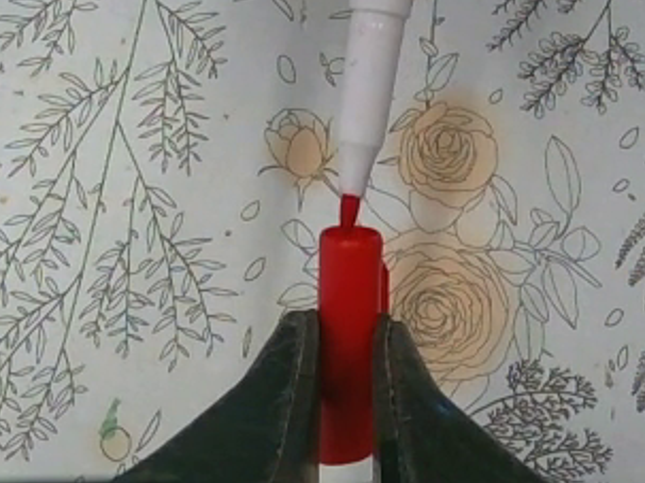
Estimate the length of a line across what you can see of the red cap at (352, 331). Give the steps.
True size ≈ 4.2 cm
Edge pixels: (352, 226), (352, 460)
Apparent size = 460 - 226 = 234 px
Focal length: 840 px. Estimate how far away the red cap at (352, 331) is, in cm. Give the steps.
Depth = focal length × true size / apparent size = 840 × 4.2 / 234 = 15.1 cm
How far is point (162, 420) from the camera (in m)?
0.214
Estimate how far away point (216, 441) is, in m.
0.089
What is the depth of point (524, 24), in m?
0.225
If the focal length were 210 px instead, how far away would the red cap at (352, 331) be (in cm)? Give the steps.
Depth = focal length × true size / apparent size = 210 × 4.2 / 234 = 3.8 cm
